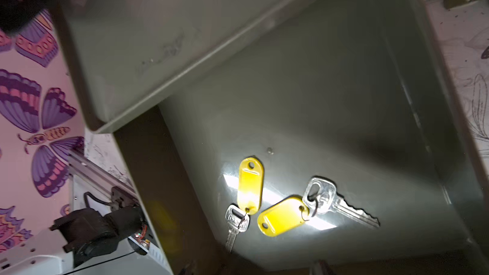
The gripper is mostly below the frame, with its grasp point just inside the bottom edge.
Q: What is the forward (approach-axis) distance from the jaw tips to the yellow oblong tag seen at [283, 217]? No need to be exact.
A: 7cm
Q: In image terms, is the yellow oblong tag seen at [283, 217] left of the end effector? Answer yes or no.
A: no
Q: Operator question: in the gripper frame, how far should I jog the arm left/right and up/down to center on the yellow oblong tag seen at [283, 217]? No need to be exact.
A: right by 2cm; down by 3cm
